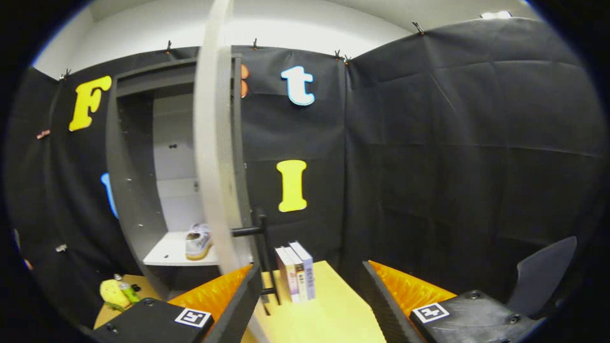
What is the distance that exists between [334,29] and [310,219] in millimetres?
1489

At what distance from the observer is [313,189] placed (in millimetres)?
1151

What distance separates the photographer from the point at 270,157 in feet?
3.41

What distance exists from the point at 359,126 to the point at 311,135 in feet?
0.93

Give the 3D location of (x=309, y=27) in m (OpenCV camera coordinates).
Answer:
(0.023, -1.120, 1.102)

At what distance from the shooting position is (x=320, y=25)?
3.695 feet

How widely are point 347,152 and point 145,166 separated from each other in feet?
3.42

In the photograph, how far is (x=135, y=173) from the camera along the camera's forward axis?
1.686 feet

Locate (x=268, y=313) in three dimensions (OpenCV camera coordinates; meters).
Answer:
(-0.143, 0.604, 0.607)

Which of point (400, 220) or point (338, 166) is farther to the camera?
point (338, 166)

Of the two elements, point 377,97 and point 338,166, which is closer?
point 377,97

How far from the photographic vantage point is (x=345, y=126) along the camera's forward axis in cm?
123.0

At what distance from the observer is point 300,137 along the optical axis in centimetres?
110.2

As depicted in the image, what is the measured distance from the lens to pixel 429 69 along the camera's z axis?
0.69m

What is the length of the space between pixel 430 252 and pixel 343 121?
3.078 ft

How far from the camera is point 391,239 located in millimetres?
965

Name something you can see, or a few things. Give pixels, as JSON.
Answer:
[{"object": "shoe cabinet door", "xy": [215, 149]}, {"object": "yellow bench", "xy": [318, 336]}]

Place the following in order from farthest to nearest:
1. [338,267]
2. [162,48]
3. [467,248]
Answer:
1. [338,267]
2. [162,48]
3. [467,248]
